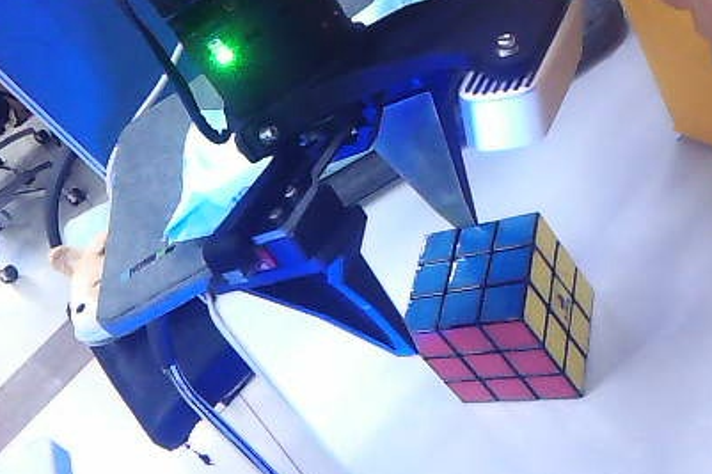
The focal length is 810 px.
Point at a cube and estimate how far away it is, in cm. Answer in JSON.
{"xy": [499, 313], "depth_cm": 32.2}
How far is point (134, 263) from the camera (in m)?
0.60
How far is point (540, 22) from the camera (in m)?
0.24
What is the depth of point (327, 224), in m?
0.26
